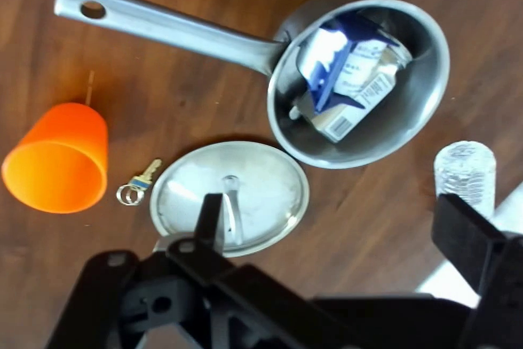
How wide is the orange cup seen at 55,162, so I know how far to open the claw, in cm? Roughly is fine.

approx. 10 cm

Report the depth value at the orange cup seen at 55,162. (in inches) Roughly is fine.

approx. 15 in

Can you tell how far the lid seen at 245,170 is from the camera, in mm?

approx. 448 mm

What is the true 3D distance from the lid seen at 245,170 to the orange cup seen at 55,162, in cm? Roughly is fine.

approx. 19 cm

